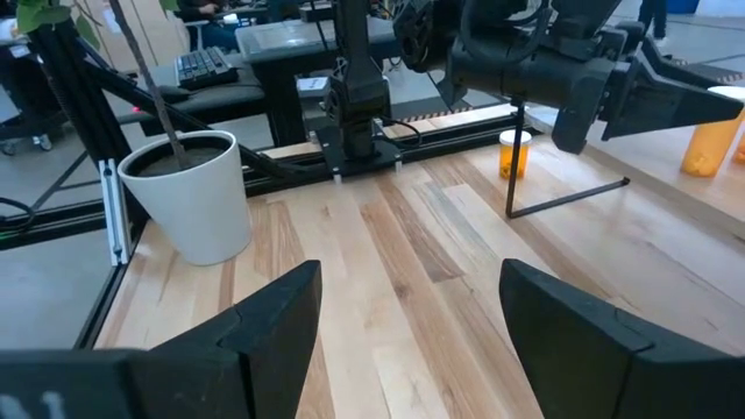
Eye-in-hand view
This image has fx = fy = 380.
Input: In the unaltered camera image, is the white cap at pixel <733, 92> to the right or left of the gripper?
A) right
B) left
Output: A
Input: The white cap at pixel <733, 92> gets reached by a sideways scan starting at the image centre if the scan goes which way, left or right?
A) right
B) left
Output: A
